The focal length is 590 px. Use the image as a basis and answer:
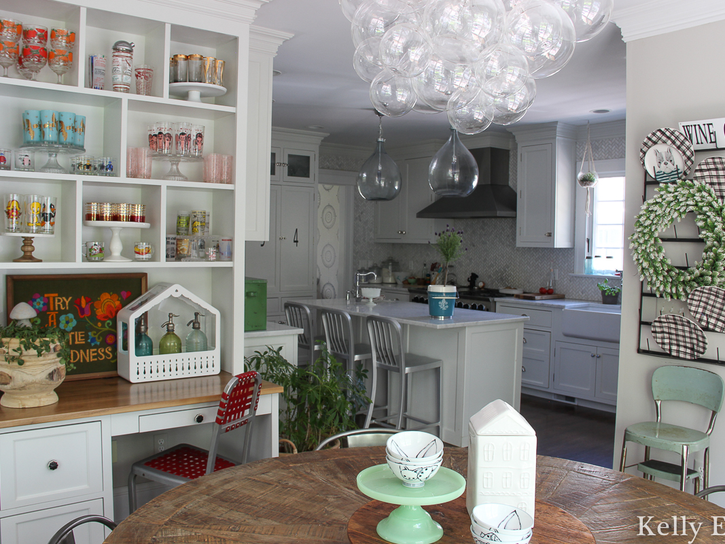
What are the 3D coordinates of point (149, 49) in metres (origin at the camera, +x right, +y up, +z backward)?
(-1.01, 1.06, -2.78)

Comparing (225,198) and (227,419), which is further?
(225,198)

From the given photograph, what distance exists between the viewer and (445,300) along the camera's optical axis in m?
4.22

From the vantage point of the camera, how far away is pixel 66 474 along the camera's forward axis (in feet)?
7.19

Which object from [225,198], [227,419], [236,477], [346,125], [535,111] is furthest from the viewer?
[346,125]

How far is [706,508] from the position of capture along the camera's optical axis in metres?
1.55

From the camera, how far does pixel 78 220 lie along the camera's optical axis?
2.46 m

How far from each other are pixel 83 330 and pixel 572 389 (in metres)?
4.22

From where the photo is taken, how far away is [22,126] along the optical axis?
8.28ft

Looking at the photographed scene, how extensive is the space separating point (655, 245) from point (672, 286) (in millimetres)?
213

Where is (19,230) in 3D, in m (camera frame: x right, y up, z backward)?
(-1.41, 0.17, -2.41)

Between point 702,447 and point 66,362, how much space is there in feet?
9.15

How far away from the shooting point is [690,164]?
288 centimetres

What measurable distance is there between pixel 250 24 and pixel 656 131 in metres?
2.16

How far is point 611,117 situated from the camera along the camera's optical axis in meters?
5.47

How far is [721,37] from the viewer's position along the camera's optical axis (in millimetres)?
2792

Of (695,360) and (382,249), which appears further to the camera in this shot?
(382,249)

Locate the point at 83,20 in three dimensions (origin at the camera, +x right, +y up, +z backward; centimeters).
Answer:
(-116, 104, -243)

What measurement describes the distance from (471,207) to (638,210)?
321 cm

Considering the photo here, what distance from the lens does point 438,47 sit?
58.3 inches

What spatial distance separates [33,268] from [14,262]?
85mm

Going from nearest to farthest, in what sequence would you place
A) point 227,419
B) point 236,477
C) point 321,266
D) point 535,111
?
point 236,477 → point 227,419 → point 535,111 → point 321,266

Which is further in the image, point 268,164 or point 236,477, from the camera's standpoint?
point 268,164
